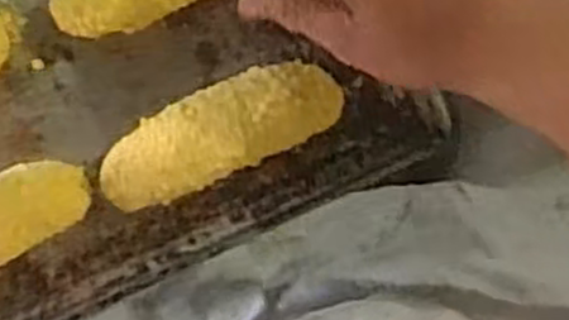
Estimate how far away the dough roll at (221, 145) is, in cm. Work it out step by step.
Edge pixels: (99, 188), (335, 80)
Actual span ≈ 13.4 cm
Span in pixels = √((335 - 99)² + (188 - 80)²) = 260 px
Focal length ≈ 1010 px
Depth = focal length · actual span / span in pixels = 1010 · 13.4 / 260 = 52.1 cm
